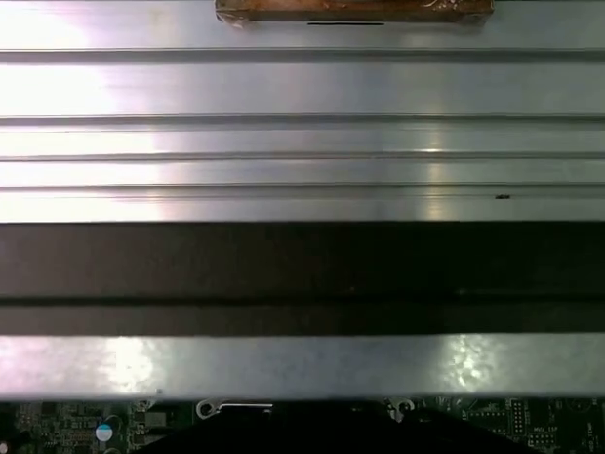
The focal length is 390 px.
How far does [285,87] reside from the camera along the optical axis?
224 millimetres

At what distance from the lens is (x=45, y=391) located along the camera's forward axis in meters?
0.182

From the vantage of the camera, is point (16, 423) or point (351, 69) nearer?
point (16, 423)

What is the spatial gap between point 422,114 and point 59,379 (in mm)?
236

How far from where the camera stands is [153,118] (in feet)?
0.722

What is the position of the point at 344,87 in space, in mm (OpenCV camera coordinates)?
(25, -81, 225)

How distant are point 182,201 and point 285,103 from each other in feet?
0.267

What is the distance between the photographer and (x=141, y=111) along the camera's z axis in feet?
0.722

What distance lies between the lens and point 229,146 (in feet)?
0.728

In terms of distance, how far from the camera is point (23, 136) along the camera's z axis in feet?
0.716

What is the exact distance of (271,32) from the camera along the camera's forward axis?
0.224 m

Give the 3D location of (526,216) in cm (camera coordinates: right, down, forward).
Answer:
(13.0, -0.6, 22.3)

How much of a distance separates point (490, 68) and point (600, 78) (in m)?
0.067

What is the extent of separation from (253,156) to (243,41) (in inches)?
2.64

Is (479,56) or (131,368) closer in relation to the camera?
(131,368)

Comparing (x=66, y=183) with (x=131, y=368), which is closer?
(x=131, y=368)

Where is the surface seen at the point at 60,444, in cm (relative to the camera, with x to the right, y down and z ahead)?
(-11.4, 10.3, 18.0)

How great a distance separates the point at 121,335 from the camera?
0.622 ft

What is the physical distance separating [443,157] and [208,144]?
0.137 metres

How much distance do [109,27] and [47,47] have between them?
37mm

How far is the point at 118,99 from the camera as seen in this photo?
0.721 feet
